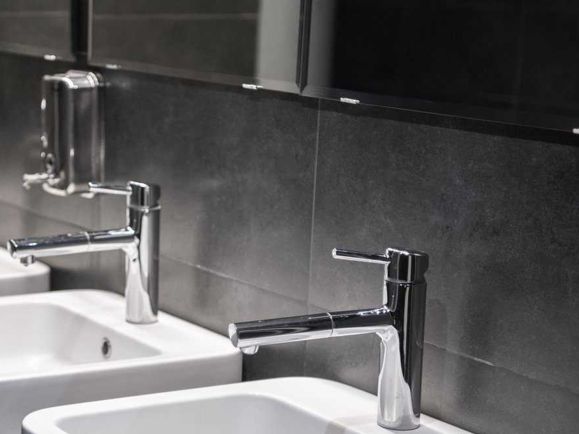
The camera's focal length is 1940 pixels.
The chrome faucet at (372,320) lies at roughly 189.8 centimetres from the camera.
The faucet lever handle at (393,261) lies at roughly 189.0 centimetres from the camera.
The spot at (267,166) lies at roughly 215.9 centimetres from the camera.
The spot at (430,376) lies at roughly 196.3 centimetres from the camera.
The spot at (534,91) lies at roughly 173.2 centimetres from the camera.
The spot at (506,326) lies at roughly 186.8 centimetres from the camera.
